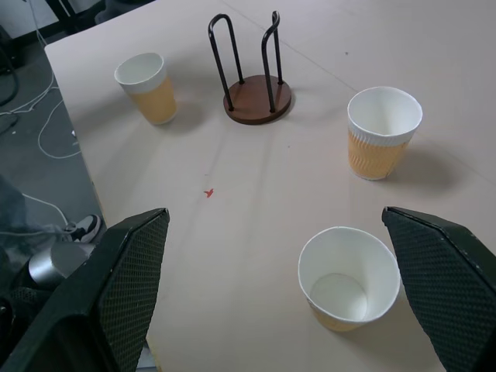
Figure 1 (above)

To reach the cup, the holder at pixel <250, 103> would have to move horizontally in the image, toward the right.
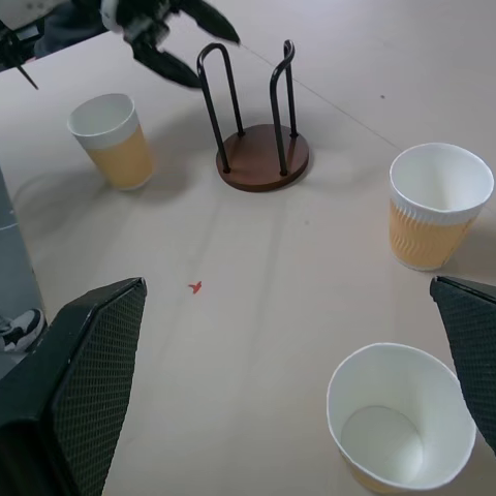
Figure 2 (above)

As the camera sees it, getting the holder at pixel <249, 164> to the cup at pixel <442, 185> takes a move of 15.6 cm right, 3.9 cm down and 11.3 cm back.
